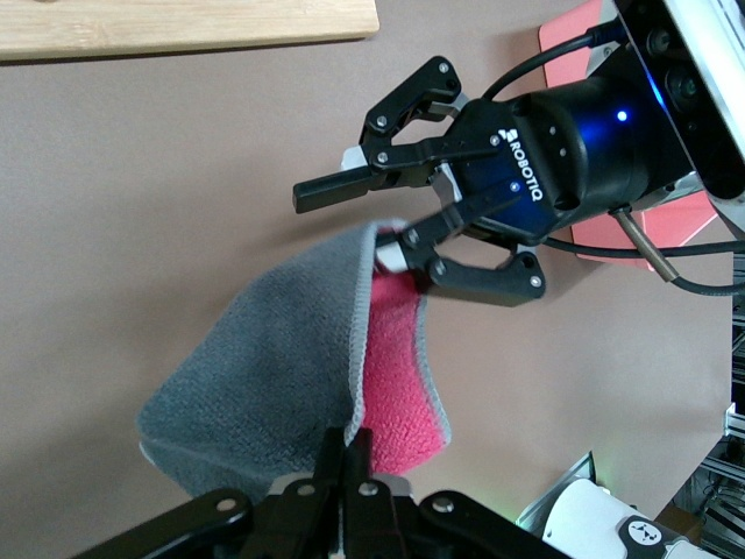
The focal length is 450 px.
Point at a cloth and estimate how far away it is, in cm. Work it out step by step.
Location: (303, 373)
Edges: (155, 392), (424, 341)
Size in pixels = √((424 - 155)² + (392 - 341)²) = 274 px
True size ≈ 11.6 cm
Distance from the camera = focal length · true size / size in pixels = 450 · 11.6 / 274 = 19.1 cm
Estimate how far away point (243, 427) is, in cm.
17.6
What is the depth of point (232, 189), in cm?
34.7
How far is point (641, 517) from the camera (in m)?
0.593
